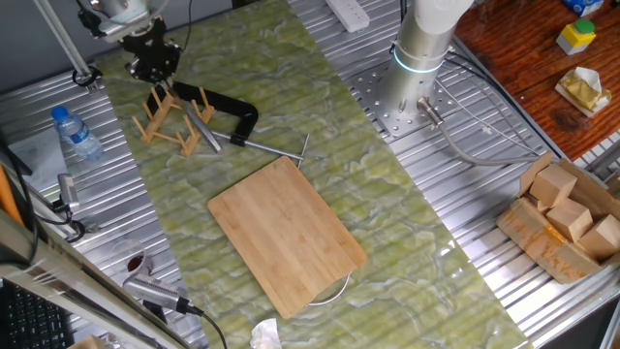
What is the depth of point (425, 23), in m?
0.955
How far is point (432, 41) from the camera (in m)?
0.993
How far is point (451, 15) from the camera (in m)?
0.924
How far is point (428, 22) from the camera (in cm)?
94.9
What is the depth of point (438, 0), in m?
0.892
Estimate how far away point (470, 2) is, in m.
0.895
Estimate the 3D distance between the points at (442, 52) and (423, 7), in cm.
15.8
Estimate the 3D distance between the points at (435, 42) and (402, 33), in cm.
8.3
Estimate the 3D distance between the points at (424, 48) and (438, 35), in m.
0.047
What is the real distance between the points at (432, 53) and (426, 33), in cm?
6.6
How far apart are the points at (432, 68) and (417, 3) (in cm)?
20.3
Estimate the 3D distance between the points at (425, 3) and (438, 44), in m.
0.125
